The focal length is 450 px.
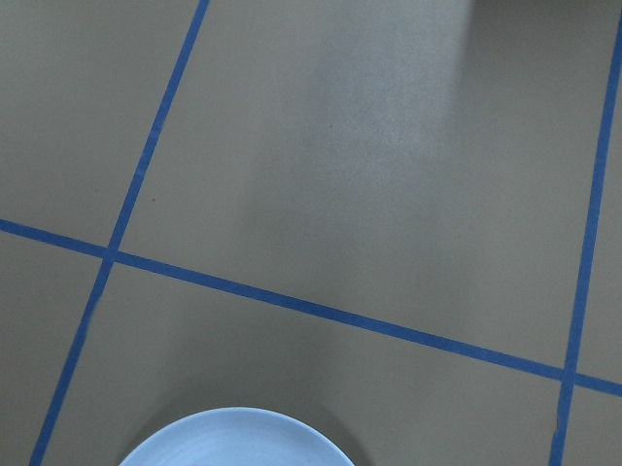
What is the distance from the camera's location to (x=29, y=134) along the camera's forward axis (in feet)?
1.344

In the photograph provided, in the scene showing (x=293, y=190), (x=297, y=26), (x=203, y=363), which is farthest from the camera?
(x=297, y=26)

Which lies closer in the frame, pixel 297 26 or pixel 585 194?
pixel 585 194

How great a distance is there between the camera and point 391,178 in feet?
1.326

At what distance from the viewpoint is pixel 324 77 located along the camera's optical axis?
423 mm

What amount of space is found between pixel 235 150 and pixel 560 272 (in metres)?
0.306

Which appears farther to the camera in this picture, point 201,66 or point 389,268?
point 201,66

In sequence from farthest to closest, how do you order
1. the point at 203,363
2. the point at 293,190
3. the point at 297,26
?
the point at 297,26 > the point at 293,190 > the point at 203,363

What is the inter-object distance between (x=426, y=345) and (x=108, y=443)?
0.890 feet

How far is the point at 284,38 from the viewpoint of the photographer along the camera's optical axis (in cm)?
43.0

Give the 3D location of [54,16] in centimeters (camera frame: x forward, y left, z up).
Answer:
(43.3, 24.9, 20.9)

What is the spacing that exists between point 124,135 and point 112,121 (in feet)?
0.060

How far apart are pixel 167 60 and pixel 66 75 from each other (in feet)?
0.313

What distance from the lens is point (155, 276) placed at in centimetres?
38.6

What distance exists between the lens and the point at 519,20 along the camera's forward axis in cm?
43.6

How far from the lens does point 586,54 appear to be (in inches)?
16.90

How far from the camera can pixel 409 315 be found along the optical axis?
0.381 meters

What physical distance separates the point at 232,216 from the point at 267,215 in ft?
0.101

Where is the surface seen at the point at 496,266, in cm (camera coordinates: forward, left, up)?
(38.9, -16.0, -3.1)

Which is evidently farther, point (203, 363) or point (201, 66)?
point (201, 66)

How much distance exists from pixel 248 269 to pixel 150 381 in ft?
0.398

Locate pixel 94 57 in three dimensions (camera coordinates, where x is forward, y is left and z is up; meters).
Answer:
(0.424, 0.205, 0.165)

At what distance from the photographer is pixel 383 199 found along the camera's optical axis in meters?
0.400
